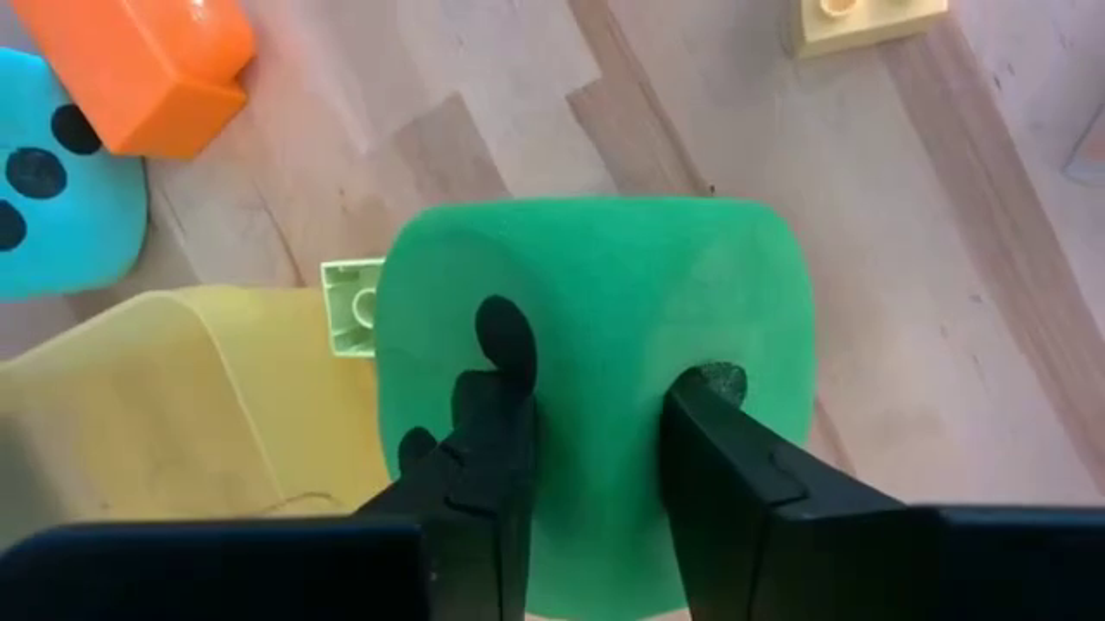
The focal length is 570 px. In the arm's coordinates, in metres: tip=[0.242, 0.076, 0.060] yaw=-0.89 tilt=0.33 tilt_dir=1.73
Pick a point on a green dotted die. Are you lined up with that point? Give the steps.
Green dotted die: pixel (594, 352)
Going straight down, the gripper lands at: (603, 404)
Offset right in the picture ≈ 0.002 m
Offset up in the picture ≈ 0.015 m
Picture right, in the arm's axes = (cos(yaw), sin(yaw)) = (cos(-0.89), sin(-0.89)) = (0.629, -0.777)
Picture up, in the arm's axes = (-sin(yaw), cos(yaw)) = (0.777, 0.629)
Move = offset right × picture right + offset up × picture up = 0.002 × (0.629, -0.777) + 0.015 × (0.777, 0.629) = (0.013, 0.008) m
Target = tip + move = (0.242, 0.076) + (0.013, 0.008) = (0.255, 0.084) m
Length of the move = √(0.013² + 0.008²) = 0.015 m
Lined up (within 0.02 m)? 0.015 < 0.02, so yes
